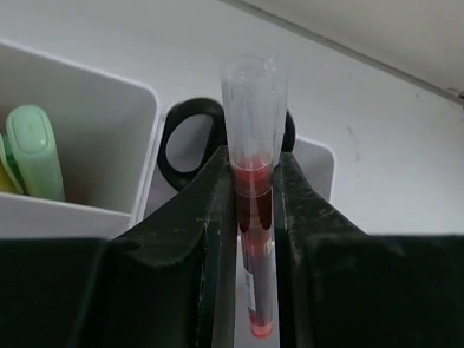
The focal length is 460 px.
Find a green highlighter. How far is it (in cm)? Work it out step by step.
Pixel: (28, 153)
Edge pixels: (1, 161), (55, 150)
Span in pixels = √((55 - 1)² + (161 - 150)²) = 55 px
Actual span ≈ 1.9 cm
Distance = focal length · actual span / span in pixels = 460 · 1.9 / 55 = 15.9 cm
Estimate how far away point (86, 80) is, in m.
0.182
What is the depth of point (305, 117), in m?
0.459
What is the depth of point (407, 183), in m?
0.504
